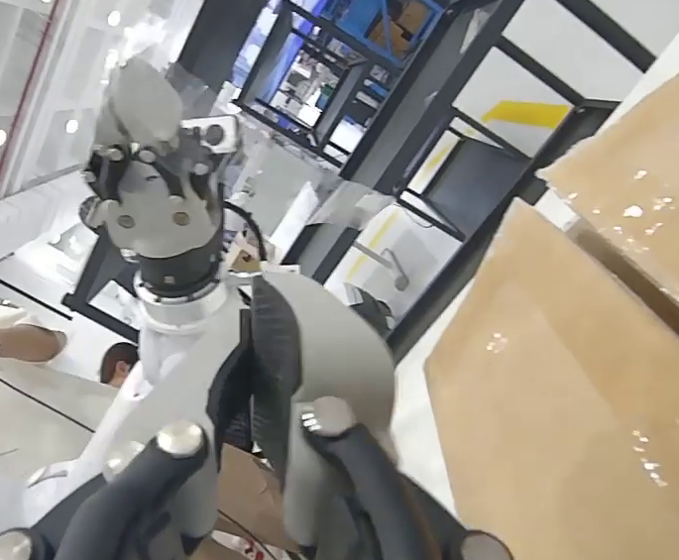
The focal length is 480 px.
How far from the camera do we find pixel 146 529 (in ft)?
0.237

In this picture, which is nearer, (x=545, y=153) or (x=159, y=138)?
(x=159, y=138)

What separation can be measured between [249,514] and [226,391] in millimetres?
806

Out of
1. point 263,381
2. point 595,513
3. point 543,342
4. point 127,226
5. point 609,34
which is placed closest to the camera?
point 263,381

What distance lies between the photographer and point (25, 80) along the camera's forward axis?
5.105 meters

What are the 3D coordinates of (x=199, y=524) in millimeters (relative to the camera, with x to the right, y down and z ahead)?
(-26, 47, 86)

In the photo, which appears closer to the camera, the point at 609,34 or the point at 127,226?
the point at 127,226

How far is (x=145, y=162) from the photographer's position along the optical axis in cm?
27.2

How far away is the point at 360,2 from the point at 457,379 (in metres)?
3.081

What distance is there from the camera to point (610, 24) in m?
0.681

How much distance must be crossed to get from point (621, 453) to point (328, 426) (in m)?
0.115

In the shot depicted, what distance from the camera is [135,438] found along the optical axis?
86 millimetres

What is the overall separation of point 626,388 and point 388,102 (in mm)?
915

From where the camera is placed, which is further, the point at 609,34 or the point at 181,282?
the point at 609,34

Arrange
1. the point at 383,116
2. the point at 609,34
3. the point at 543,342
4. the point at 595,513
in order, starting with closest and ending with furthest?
the point at 595,513, the point at 543,342, the point at 609,34, the point at 383,116

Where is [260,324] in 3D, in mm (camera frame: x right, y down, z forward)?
(-19, 12, 111)

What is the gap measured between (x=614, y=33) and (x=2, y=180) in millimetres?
6045

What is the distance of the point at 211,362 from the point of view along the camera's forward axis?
10.5 centimetres

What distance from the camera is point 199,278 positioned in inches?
13.88

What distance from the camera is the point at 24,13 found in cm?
493.0

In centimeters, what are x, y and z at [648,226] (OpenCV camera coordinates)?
(11.7, -1.9, 19.6)

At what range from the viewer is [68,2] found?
4.782 m
